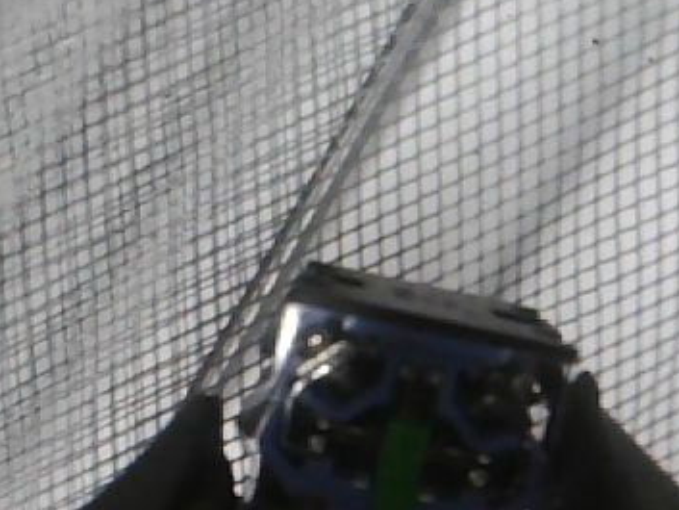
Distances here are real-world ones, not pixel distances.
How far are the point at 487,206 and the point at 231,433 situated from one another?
8.5cm

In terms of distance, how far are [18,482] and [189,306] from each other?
0.060 metres

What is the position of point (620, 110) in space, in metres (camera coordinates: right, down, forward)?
(0.071, -0.037, 0.236)

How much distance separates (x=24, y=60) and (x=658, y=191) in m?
0.161

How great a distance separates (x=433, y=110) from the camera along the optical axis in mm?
238

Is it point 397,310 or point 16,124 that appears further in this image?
point 16,124

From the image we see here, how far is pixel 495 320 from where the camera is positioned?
113mm

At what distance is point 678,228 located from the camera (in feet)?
0.770

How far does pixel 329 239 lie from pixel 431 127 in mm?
38

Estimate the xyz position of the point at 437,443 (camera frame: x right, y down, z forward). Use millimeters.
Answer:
(11, 22, 108)

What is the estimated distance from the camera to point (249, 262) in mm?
240

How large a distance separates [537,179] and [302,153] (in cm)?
6.0

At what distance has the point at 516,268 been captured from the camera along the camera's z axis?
23.7 centimetres

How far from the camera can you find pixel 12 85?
0.237m

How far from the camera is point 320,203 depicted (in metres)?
0.239

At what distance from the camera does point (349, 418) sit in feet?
0.355

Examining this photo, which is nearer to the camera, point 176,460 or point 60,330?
point 176,460

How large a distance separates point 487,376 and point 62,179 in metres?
0.157

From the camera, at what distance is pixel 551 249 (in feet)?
0.775

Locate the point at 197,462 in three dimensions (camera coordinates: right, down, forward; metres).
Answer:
(-0.015, 0.023, 0.104)

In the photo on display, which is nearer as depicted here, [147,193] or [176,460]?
[176,460]
